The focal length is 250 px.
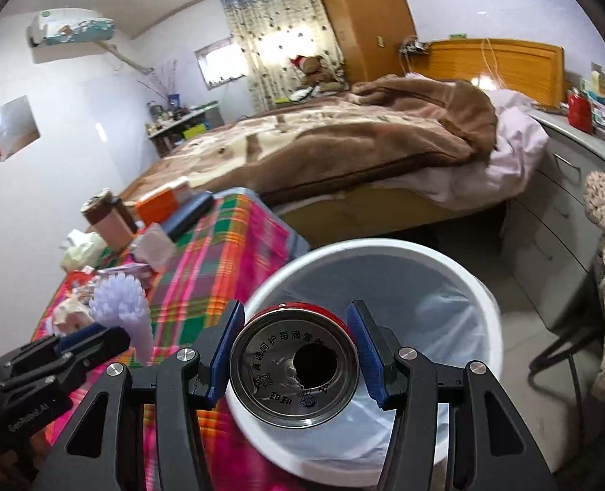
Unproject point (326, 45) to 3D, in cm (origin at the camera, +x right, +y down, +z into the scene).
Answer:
(25.9, -200.1, 190.4)

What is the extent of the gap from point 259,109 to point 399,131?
7.406 ft

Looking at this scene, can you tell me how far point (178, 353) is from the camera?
2.83 inches

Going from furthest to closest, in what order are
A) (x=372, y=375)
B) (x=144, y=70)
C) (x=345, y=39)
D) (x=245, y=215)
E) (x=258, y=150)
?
(x=144, y=70) > (x=345, y=39) > (x=258, y=150) > (x=245, y=215) > (x=372, y=375)

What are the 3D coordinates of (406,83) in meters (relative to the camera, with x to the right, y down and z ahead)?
(0.494, -0.756, 0.918)

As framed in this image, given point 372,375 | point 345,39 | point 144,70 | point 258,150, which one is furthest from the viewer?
point 144,70

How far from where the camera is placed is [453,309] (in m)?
0.21

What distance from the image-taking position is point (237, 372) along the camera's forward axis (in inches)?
3.40

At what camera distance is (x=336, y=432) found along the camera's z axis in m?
0.21

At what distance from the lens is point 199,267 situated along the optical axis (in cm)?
32.0

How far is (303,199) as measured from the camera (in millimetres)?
644

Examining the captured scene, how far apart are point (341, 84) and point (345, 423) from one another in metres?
2.69

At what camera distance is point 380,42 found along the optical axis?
4.505 ft

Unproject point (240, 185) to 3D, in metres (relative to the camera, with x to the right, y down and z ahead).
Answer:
(-0.168, -0.163, 0.650)

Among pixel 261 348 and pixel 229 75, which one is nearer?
pixel 261 348

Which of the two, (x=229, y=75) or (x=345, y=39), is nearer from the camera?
(x=345, y=39)

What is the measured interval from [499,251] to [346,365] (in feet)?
3.27

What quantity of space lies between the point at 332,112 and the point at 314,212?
82.6 cm

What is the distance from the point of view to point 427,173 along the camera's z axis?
54.2 centimetres

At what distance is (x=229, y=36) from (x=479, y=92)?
253.8 centimetres

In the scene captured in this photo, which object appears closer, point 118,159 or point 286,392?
point 286,392

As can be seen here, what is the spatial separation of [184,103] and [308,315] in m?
3.03

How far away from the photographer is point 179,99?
7.299 ft
